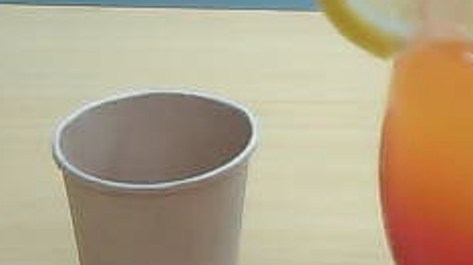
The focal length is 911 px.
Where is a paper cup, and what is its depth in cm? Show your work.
Location: (155, 231)
Edges: (73, 224), (239, 249)
Apparent span = sqrt((239 - 73)**2 + (249 - 224)**2) = 168 px
Physical span ~ 6.2 cm
Distance = focal length * physical span / apparent span = 911 * 6.2 / 168 = 33.6 cm
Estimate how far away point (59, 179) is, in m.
0.48
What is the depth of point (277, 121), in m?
0.56
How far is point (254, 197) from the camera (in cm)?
47.5
